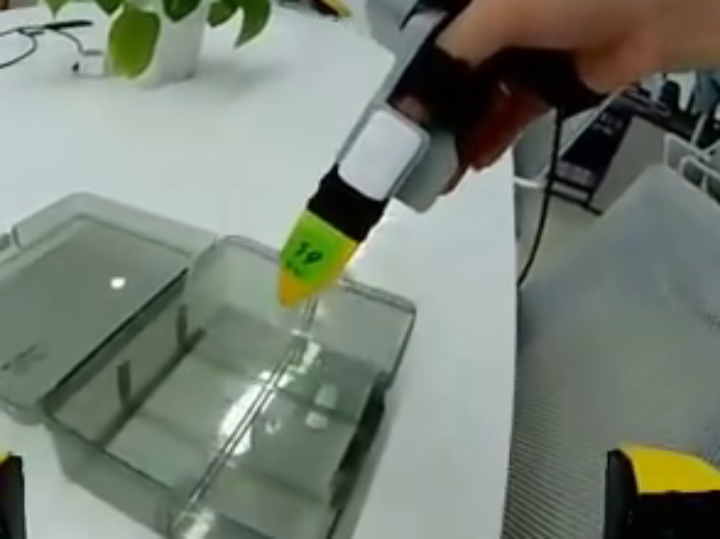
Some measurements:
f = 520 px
What's the camera's distance to the point at (358, 126)?
[a] 8.2 centimetres
[b] 3.8 centimetres
[c] 18.1 centimetres
[d] 1.7 centimetres
c
For this image, is the box at (228, 410) less than 50 centimetres away from the camera?
[a] No
[b] Yes
b
Give me the depth of the point at (243, 351).
[a] 84.1 centimetres
[b] 15.7 centimetres
[c] 27.5 centimetres
[d] 48.1 centimetres
c
What's the camera's distance to the point at (285, 385)?
[a] 48.4 centimetres
[b] 26.3 centimetres
[c] 89.0 centimetres
b
dist the point at (326, 192) to the box at (228, 410)?
[a] 12.0 centimetres
[b] 5.4 centimetres
a
How far does the point at (326, 192) lie from the point of view of this shot?
[a] 31.1 centimetres
[b] 19.2 centimetres
[c] 7.3 centimetres
[d] 11.9 centimetres
b
Give the depth of the point at (657, 209) relative to the camera.
[a] 32.0 centimetres
[b] 50.2 centimetres
a
